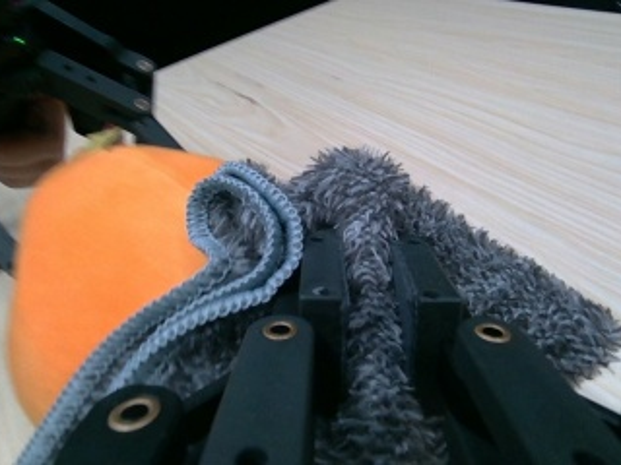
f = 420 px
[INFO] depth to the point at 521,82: 34.8 cm
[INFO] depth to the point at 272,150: 34.0 cm
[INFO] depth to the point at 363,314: 8.6 cm
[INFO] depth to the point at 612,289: 19.0 cm
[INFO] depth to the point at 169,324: 8.8 cm
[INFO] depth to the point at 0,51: 18.0 cm
